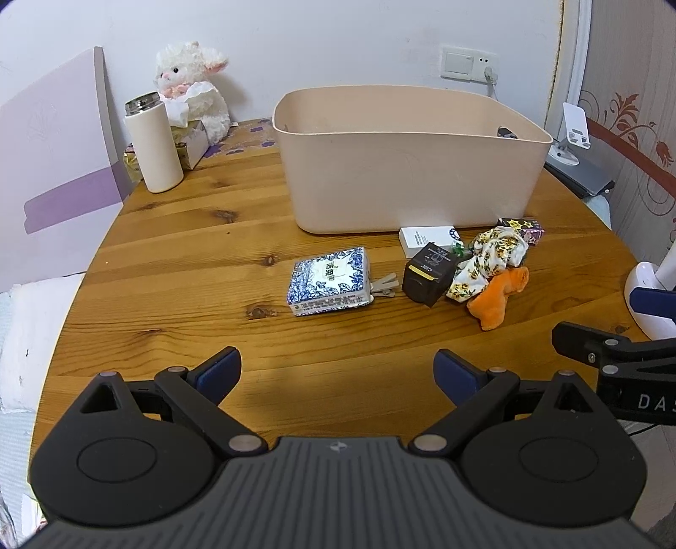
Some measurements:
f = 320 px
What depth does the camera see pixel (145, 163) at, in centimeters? 38.6cm.
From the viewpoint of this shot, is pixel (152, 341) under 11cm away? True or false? False.
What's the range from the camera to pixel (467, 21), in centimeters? 52.5cm.
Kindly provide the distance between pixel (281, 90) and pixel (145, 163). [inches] 14.6in.
